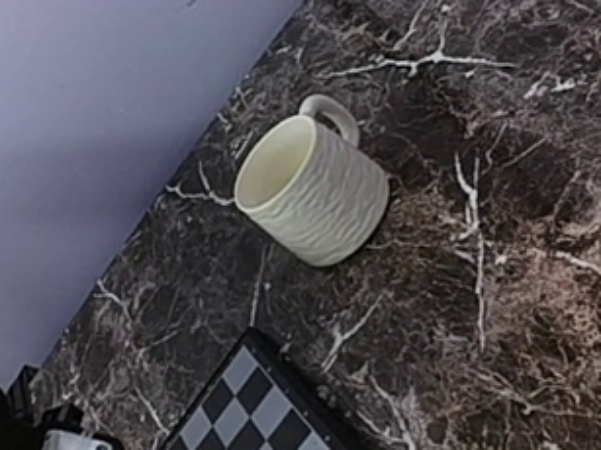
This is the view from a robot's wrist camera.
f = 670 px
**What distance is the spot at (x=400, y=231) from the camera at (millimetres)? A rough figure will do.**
507 millimeters

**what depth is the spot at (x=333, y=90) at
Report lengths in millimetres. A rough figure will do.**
699 millimeters

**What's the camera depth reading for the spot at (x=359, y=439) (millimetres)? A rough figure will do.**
427 millimeters

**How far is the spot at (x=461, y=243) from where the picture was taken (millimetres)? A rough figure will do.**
455 millimeters

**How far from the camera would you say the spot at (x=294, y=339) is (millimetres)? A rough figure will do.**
530 millimeters

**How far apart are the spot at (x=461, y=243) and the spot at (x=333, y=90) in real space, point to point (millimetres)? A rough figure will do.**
299 millimeters

